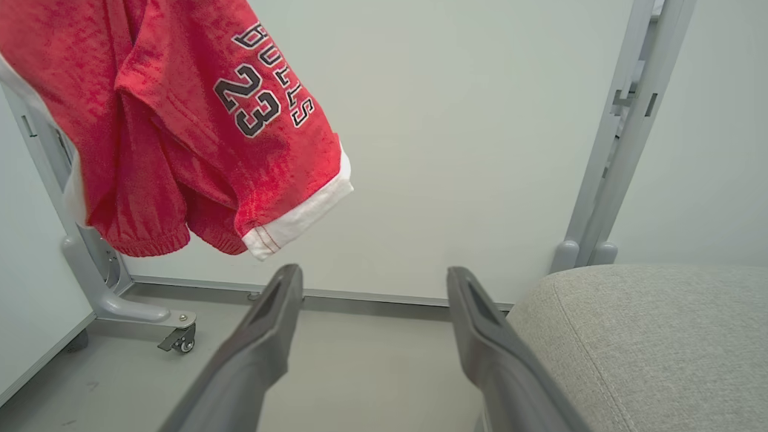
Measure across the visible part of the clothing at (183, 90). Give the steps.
Real span ≈ 12.3 cm
Edge pixels: (73, 153), (272, 40)
Span in the image = √((272 - 73)² + (153 - 40)²) = 229 px
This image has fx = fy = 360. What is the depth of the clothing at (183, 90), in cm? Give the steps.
Depth = focal length × real span / span in the image = 360 × 12.3 / 229 = 19.3 cm
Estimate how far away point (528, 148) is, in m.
0.610
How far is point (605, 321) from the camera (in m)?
0.338
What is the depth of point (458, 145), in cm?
62.3
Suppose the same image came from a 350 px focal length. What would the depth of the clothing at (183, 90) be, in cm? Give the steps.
Depth = focal length × real span / span in the image = 350 × 12.3 / 229 = 18.8 cm
